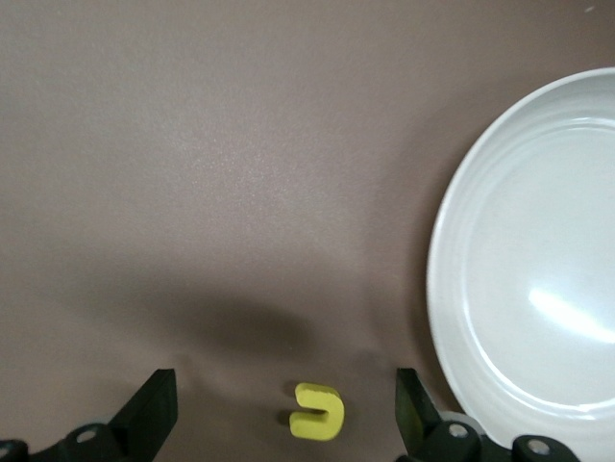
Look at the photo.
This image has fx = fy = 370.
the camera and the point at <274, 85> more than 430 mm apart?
no
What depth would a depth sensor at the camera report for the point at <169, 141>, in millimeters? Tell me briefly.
The point at <169, 141> is at a depth of 173 mm.
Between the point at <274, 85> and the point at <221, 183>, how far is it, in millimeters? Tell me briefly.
Between the point at <221, 183> and the point at <274, 85>, the distance is 53 mm.
